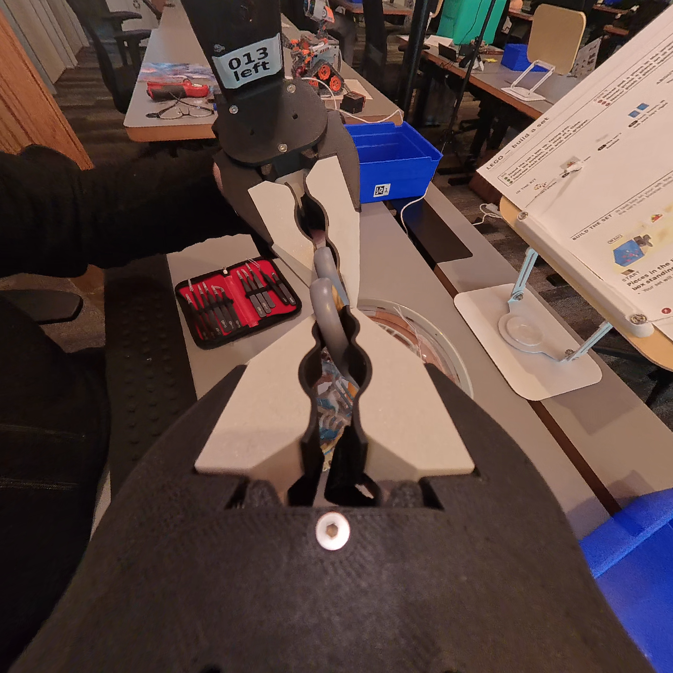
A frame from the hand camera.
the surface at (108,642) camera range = 3.8 centimetres.
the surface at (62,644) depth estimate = 4.0 centimetres.
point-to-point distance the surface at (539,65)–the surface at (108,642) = 253.0 centimetres.
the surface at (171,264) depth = 55.4 centimetres.
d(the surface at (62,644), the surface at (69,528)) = 36.2 centimetres.
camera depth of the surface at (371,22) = 213.7 centimetres.
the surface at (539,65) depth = 160.9 centimetres.
